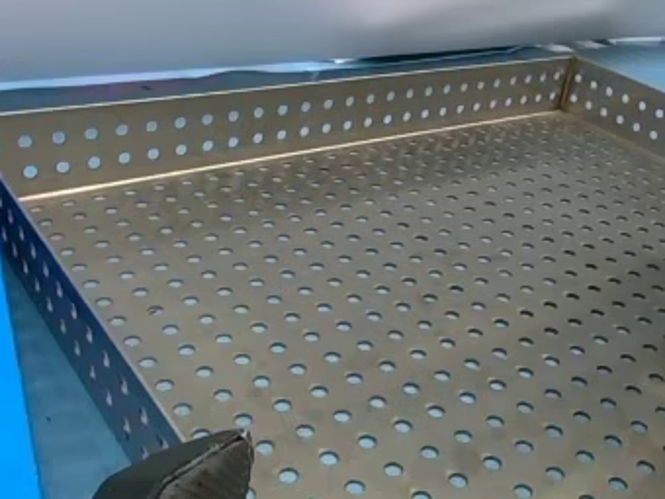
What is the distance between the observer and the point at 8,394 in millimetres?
177

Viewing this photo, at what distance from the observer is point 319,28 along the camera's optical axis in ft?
1.96

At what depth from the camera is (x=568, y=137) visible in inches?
20.85

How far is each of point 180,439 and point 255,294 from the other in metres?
0.13

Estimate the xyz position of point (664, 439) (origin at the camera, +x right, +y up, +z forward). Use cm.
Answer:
(12.2, -6.9, 26.4)

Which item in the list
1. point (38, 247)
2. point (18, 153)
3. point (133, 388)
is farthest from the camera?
point (18, 153)

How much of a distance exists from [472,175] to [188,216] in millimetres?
170

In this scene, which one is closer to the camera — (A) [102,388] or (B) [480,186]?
(A) [102,388]

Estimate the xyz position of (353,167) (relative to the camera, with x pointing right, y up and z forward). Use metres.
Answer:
(0.013, 0.046, 0.454)

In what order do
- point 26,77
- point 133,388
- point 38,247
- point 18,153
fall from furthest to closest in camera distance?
point 26,77 → point 18,153 → point 38,247 → point 133,388

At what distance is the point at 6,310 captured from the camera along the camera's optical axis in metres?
0.21

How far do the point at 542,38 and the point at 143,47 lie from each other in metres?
0.37

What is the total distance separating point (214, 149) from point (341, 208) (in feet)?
0.26

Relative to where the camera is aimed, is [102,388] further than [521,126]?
No

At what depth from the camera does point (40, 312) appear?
0.31m

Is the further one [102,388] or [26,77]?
[26,77]

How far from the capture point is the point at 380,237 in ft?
1.25

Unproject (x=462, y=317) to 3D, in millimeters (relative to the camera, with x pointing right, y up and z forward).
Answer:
(56, -29, 324)

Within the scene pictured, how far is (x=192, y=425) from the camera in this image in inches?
10.25

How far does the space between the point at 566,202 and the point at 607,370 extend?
16.2cm

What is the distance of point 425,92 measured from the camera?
50.1 cm

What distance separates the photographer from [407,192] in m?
0.43
